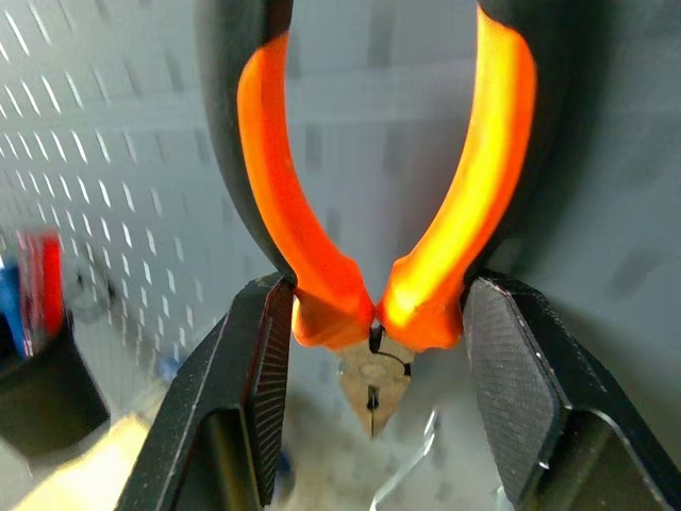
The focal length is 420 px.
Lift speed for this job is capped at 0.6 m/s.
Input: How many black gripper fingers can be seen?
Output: Two
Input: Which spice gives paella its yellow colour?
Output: Saffron
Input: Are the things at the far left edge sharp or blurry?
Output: Blurry
Input: does the surface at (416, 51) exceed 10 centimetres in distance from the camera
Format: JSON
Output: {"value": false}
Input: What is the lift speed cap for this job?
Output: 0.6 m/s
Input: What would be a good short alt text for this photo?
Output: Orange-and-black pliers between gripper fingers in front of a grey panel with rows of slots.
Input: the depth at the pliers at (336, 292)? I need it in centimetres. No need to be exact. Format: JSON
Output: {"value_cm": 9}
